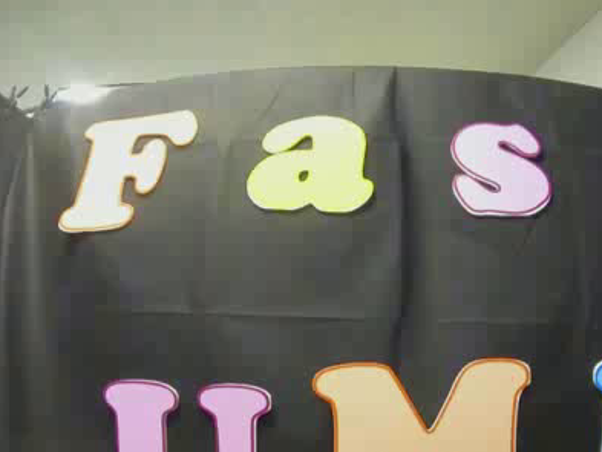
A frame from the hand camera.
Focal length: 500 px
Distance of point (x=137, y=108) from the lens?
96.8 centimetres
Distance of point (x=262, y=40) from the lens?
183.7 centimetres
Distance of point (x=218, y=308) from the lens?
76.6 centimetres
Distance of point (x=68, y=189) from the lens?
90.8 centimetres
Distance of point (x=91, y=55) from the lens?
186.4 centimetres
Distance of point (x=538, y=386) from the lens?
65.4 centimetres
